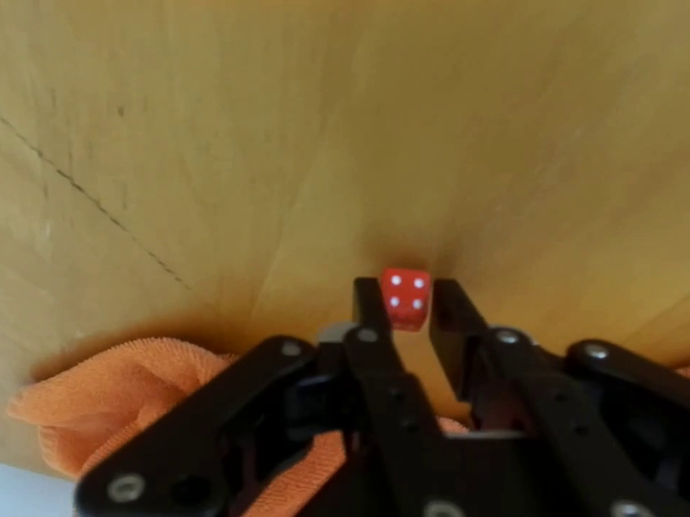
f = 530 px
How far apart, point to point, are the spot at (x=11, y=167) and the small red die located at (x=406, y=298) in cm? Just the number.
13.2
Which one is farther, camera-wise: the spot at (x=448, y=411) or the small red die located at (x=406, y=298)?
spot at (x=448, y=411)
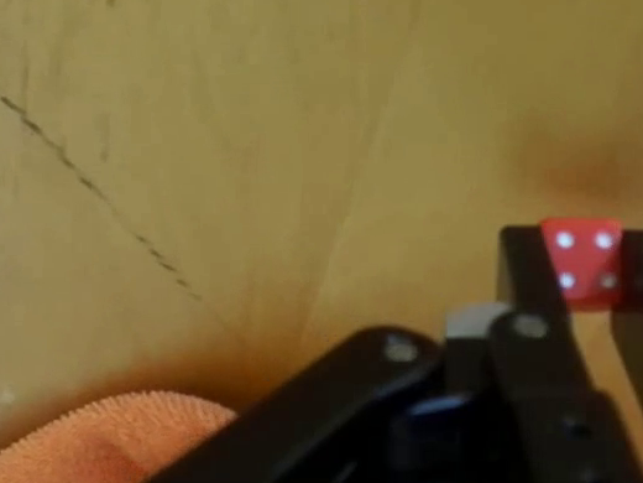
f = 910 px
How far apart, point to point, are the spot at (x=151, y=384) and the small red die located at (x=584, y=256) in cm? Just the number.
12.7
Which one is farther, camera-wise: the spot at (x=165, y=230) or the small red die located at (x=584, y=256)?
spot at (x=165, y=230)
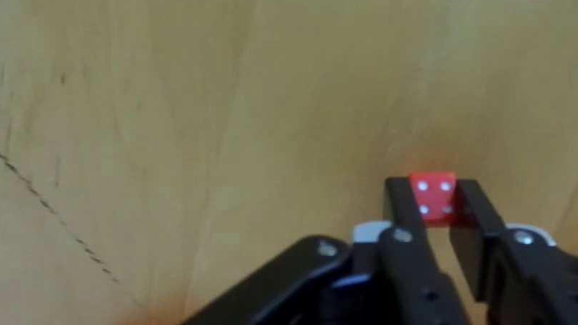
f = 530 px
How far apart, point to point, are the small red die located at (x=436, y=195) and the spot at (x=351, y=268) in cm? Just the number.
5.4
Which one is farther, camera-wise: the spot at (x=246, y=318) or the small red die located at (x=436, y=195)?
small red die located at (x=436, y=195)
